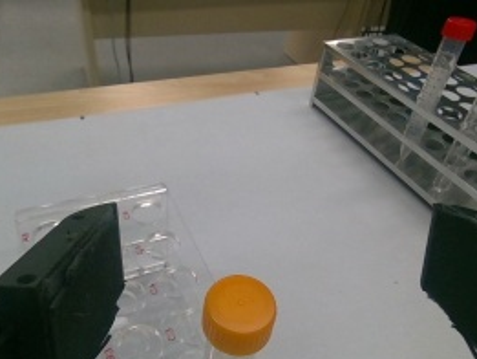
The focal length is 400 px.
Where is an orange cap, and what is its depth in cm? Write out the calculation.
Position in the image: (238, 308)
Opposite edges: (239, 275), (239, 354)
Span in pixels = 354 - 275 = 79 px
Physical span ≈ 2.2 cm
Depth = focal length * physical span / span in pixels = 400 * 2.2 / 79 = 11.1 cm
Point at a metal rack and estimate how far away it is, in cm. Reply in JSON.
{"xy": [373, 68], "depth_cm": 37.4}
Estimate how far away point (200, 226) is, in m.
0.304
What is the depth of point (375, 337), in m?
0.247
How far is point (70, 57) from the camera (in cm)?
210.6
